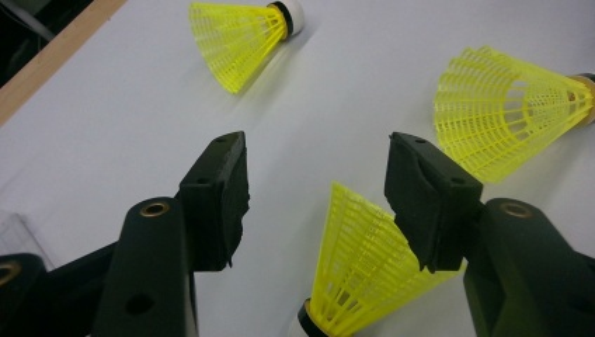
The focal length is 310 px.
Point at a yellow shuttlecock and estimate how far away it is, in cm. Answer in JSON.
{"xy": [508, 104], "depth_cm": 16.9}
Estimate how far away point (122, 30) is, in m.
0.31
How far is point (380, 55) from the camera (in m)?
0.21
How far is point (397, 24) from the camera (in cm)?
22.3
